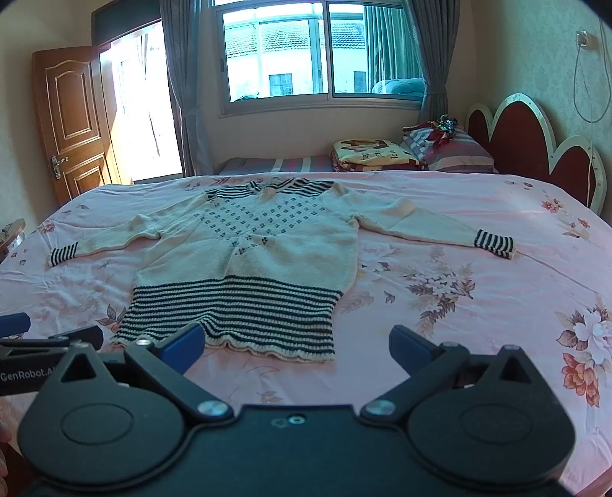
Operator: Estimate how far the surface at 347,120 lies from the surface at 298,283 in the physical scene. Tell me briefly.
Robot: About 2027 mm.
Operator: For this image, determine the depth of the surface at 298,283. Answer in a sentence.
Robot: Its depth is about 406 mm.
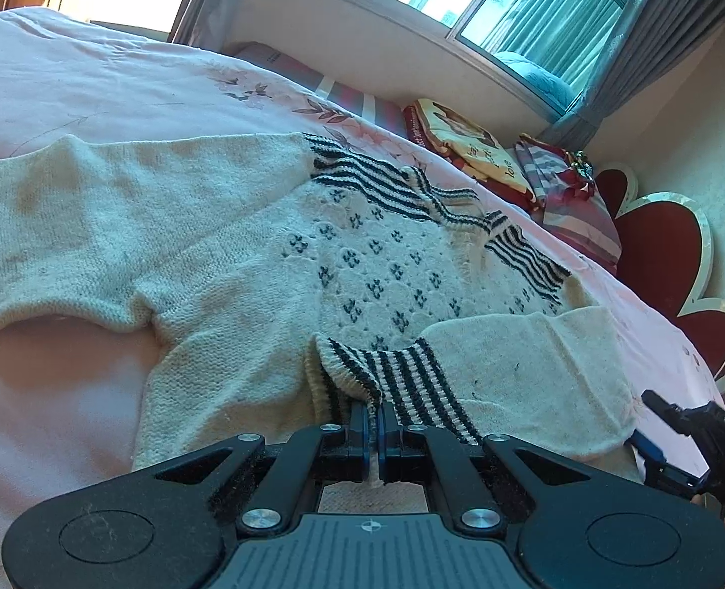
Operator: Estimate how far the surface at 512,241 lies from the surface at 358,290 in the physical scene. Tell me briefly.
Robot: About 258 mm.
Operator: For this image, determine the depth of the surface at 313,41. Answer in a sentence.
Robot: Its depth is about 1493 mm.
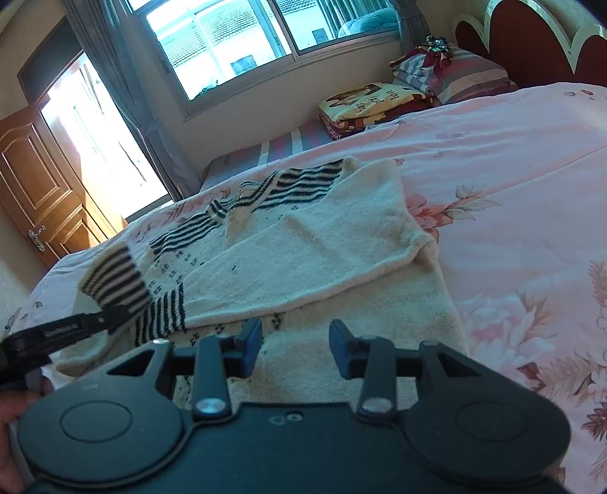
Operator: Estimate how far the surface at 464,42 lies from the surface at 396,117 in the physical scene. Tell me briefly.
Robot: About 1069 mm.
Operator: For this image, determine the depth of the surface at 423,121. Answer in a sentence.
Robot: Its depth is about 430 mm.
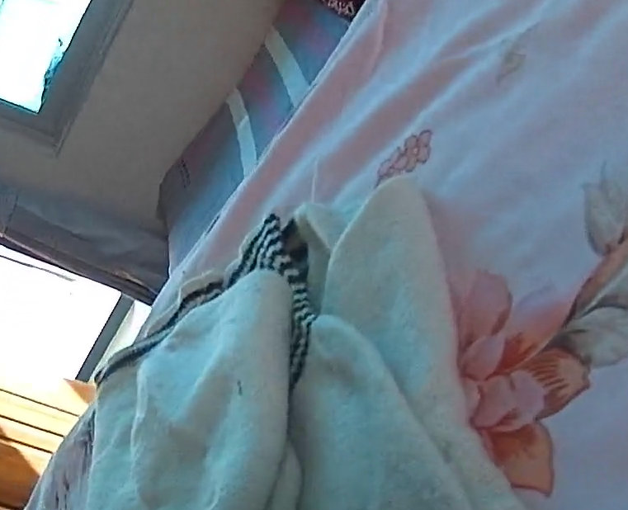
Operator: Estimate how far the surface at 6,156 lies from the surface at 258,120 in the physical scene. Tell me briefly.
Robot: About 969 mm.
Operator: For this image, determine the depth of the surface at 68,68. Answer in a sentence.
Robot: Its depth is about 1814 mm.
